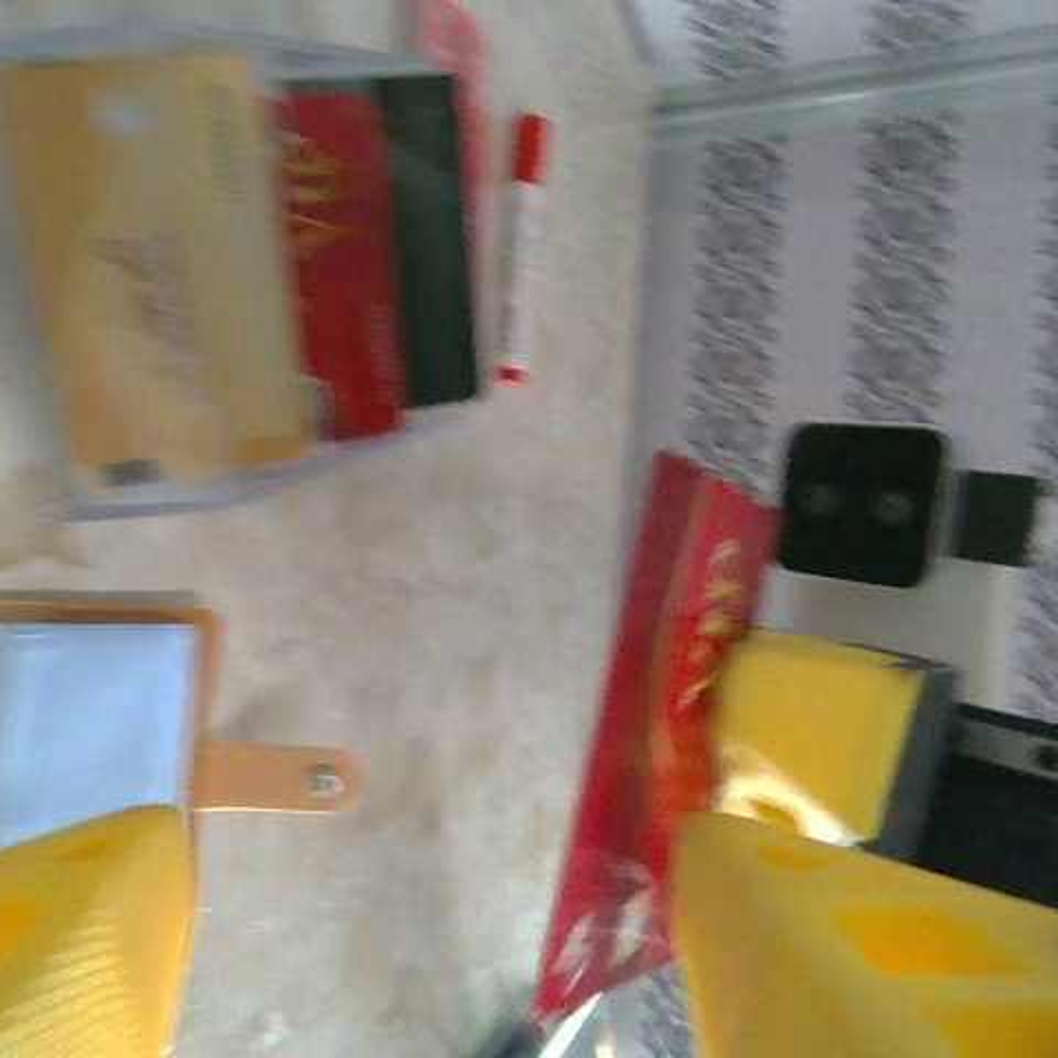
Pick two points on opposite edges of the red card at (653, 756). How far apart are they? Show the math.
Actual span ~ 8.4 cm
Edges: (599, 993), (719, 476)
Apparent span = sqrt((719 - 599)**2 + (993 - 476)**2) = 531 px
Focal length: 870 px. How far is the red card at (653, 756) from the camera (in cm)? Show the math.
Distance from the camera = focal length * actual span / apparent span = 870 * 8.4 / 531 = 13.8 cm
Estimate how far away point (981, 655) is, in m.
0.20
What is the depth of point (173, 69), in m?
0.18
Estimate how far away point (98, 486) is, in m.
0.21
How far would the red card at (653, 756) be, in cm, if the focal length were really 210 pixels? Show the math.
Distance from the camera = focal length * actual span / apparent span = 210 * 8.4 / 531 = 3.3 cm
